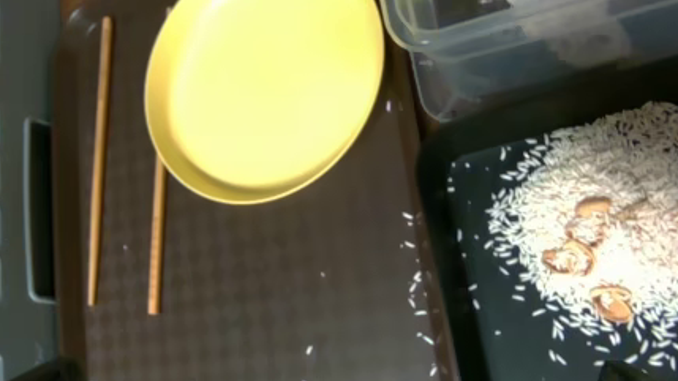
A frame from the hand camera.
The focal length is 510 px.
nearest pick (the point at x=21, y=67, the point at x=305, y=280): the point at x=305, y=280
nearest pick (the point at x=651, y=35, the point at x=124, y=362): the point at x=651, y=35
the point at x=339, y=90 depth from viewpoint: 34.6 centimetres
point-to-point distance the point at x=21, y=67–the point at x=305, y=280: 30.2 centimetres
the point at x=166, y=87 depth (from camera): 39.1 centimetres
